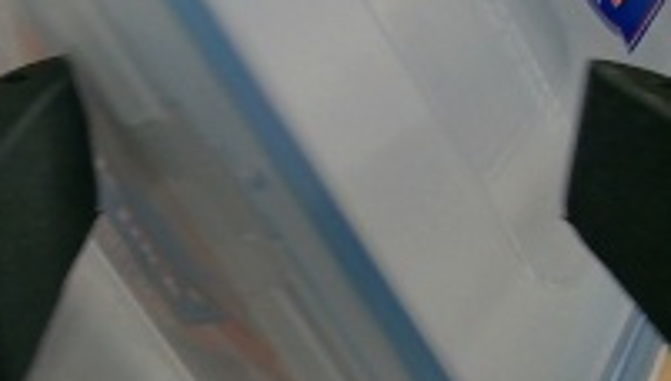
Q: what is distance of the spot at (61, 8) to the camera
(in mm) Roughly is fine. Answer in JSON.
A: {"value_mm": 91}
Q: Please tell me the depth of the spot at (28, 319) as seen from the camera. (in mm) Roughly is fine. Answer in JSON.
A: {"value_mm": 81}
Q: Let me know the depth of the spot at (25, 48). (in mm) Roughly is fine. Answer in JSON.
A: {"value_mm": 103}
Q: Work out how far the spot at (198, 269) is from the spot at (61, 8). (in mm) Roughly is fine. Answer in JSON.
A: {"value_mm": 41}
